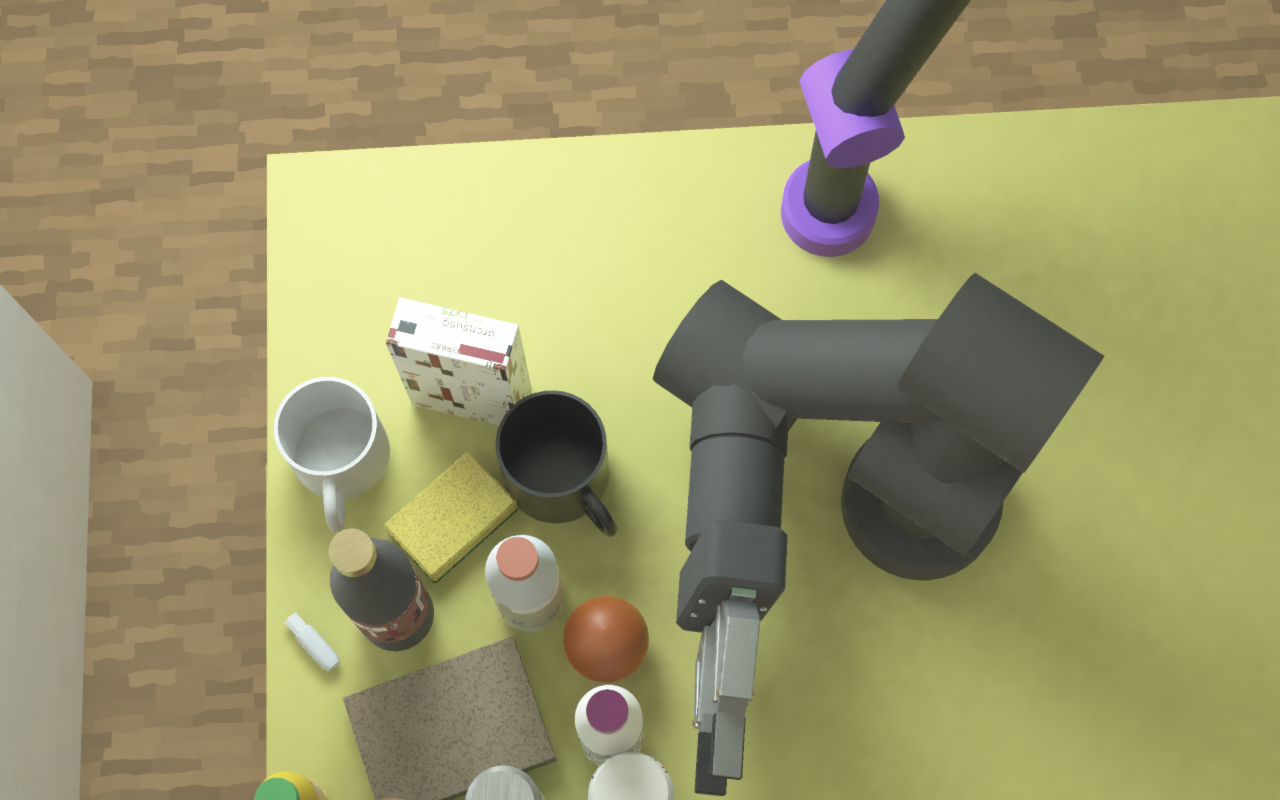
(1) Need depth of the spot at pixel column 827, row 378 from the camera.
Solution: 1.31 m
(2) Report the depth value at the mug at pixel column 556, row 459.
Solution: 1.49 m
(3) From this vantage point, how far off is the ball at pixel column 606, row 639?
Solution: 1.38 m
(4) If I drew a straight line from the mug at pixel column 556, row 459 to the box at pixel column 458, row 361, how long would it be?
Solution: 0.17 m
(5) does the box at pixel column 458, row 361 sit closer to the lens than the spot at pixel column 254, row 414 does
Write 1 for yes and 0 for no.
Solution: 1
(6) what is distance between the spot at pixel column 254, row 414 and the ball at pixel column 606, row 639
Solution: 0.89 m
